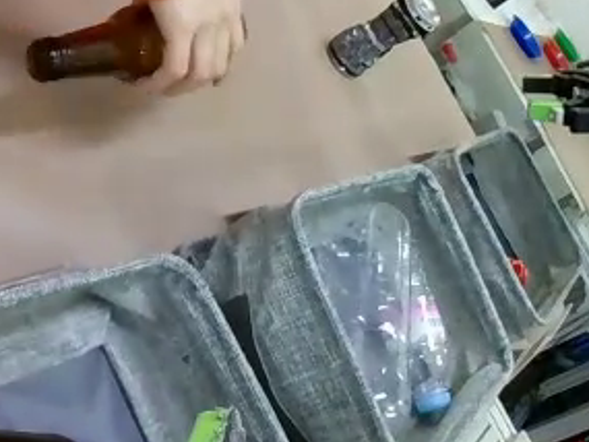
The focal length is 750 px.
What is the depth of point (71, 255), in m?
0.472
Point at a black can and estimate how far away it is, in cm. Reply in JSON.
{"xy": [410, 17], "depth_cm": 82.5}
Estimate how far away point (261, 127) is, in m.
0.710
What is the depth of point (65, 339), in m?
0.427
